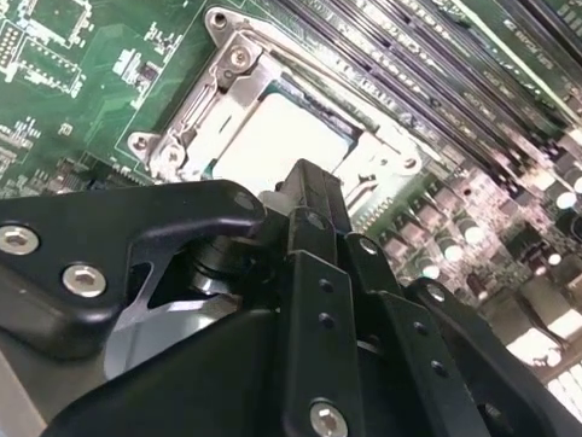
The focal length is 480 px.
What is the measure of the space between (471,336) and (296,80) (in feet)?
0.36

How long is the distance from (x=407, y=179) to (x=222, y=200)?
0.12m

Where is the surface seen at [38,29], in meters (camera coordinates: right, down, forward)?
(-0.089, -0.066, 0.163)

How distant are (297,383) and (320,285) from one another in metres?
0.03

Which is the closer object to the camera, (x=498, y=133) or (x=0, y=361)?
(x=0, y=361)

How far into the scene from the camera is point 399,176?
8.12 inches

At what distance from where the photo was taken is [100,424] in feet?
0.18

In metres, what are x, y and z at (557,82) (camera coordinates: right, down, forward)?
(0.105, -0.054, 0.189)

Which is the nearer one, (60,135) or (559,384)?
(60,135)

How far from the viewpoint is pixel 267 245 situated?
4.47 inches

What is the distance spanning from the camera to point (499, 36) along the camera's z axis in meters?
0.18

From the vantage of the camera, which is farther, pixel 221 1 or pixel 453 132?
pixel 453 132

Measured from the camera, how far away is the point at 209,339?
0.251 ft

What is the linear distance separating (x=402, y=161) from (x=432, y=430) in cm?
14.5

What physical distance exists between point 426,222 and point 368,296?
11.9 centimetres

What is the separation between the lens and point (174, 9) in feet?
0.54

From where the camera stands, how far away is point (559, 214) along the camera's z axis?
0.736 feet

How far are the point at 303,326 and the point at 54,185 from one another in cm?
15.7

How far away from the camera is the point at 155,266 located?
3.71 inches

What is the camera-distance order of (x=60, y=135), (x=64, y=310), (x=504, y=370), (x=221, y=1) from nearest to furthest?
(x=64, y=310)
(x=504, y=370)
(x=221, y=1)
(x=60, y=135)

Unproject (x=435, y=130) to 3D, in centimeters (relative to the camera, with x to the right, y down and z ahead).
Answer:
(5.9, -3.6, 19.5)

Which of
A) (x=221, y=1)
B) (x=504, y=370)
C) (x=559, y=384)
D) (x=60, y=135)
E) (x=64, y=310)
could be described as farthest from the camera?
(x=559, y=384)

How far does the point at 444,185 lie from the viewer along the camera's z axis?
0.690 feet
